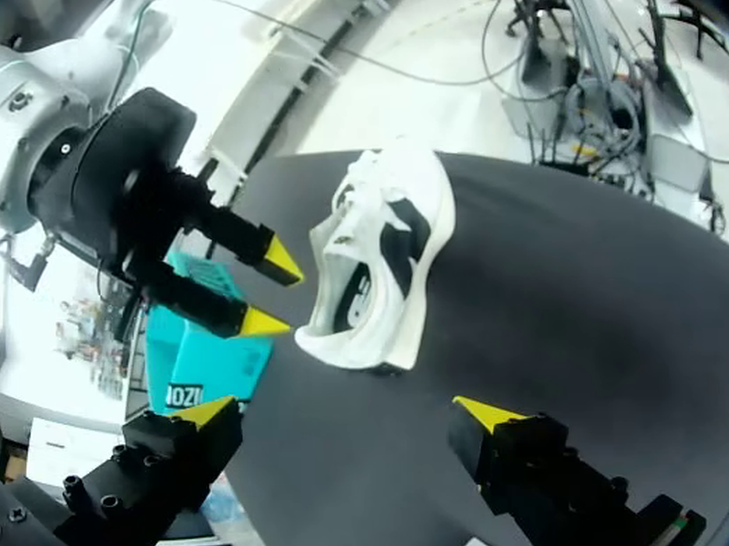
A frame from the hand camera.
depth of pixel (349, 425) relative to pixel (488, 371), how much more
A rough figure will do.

Approximately 79mm

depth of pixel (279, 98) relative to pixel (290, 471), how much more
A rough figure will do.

Approximately 2412mm

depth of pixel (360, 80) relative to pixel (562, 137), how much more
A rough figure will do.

Approximately 1376mm

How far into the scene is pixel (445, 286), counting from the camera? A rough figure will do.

Approximately 309mm

